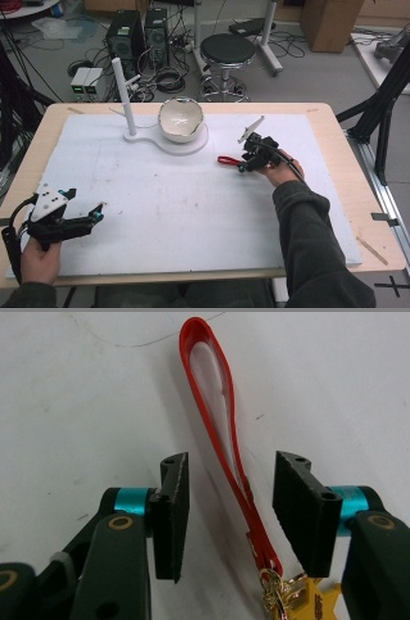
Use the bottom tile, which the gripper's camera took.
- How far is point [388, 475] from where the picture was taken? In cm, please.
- 13.0 cm or so.
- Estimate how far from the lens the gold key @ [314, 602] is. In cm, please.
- Roughly 11.1 cm from the viewpoint.
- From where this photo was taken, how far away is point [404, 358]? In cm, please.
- 14.2 cm or so.
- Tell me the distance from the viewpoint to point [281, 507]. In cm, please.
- Close to 9.3 cm.
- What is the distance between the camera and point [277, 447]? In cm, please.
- It's 12.5 cm away.
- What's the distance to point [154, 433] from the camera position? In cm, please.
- I'd say 12.1 cm.
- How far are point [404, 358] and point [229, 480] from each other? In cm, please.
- roughly 11.2 cm
